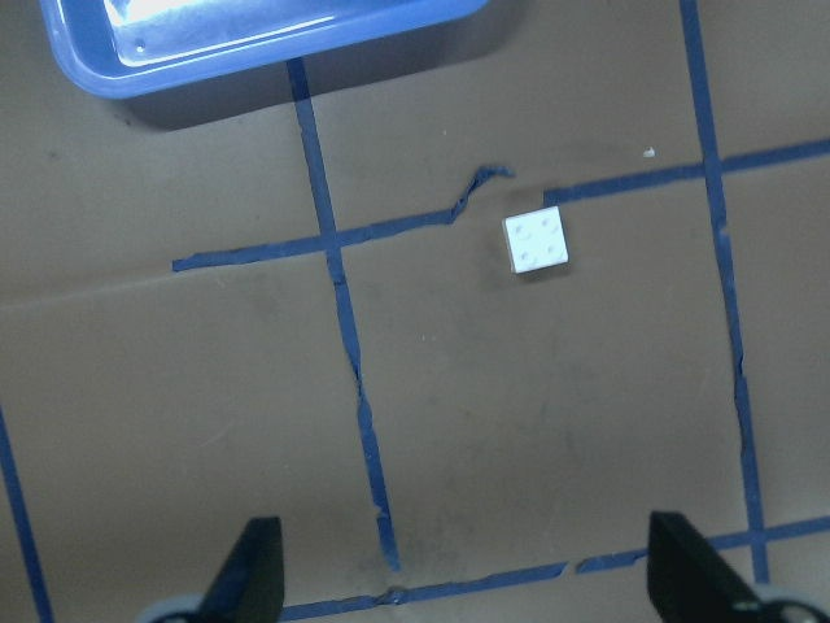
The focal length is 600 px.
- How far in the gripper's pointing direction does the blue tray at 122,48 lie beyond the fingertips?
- About 22.7 cm
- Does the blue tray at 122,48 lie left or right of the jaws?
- Left
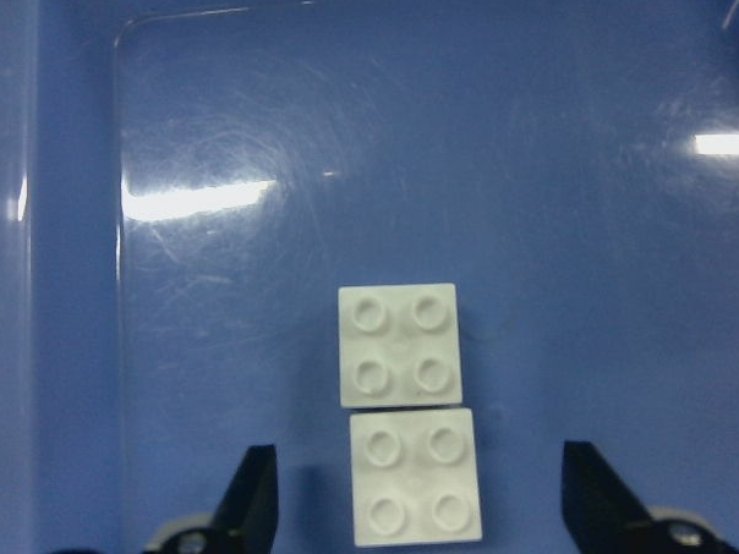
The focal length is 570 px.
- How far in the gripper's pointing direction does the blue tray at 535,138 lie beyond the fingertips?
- About 3.4 cm
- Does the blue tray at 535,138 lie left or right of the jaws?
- Right
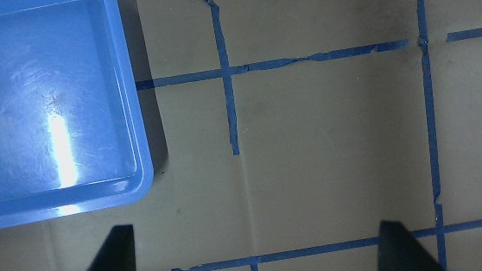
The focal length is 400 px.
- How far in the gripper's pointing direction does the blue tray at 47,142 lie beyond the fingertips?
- About 31.3 cm
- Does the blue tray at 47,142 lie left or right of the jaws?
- Left
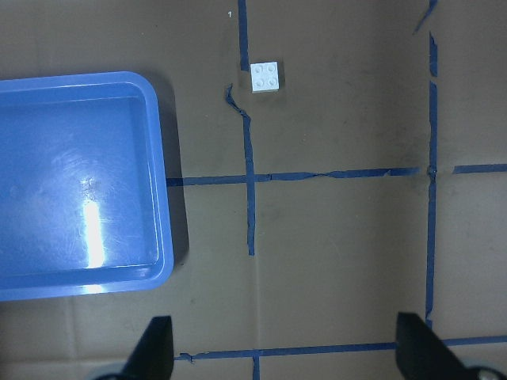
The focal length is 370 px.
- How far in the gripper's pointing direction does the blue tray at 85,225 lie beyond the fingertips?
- About 31.1 cm
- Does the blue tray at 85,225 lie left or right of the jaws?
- Left
